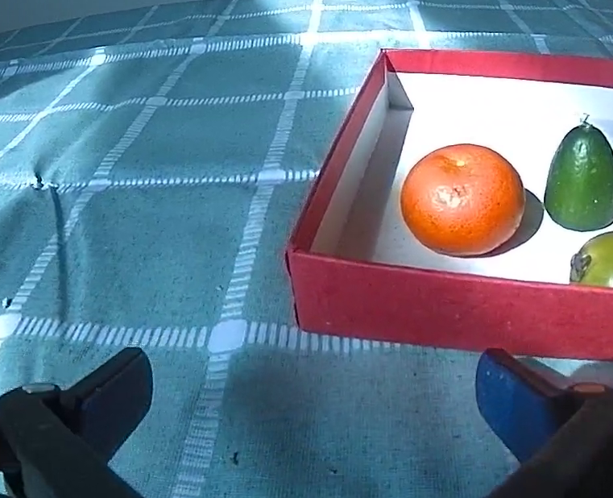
From where the picture was taken, the point at (278, 213) is about 10 inches away.
Weighing the point at (412, 316) against the point at (134, 53) for camera distance, the nearer is the point at (412, 316).
Taking depth into account, the point at (134, 53) and the point at (588, 354) are 17 inches apart.
The point at (588, 354) lies at roughly 7 inches from the camera.
The 3D distance between the point at (307, 37) and the point at (412, 316) comes to 13 inches.
Looking through the camera, the point at (301, 257) is about 7 inches away.
The camera is separated from the point at (283, 156) by 12 inches.
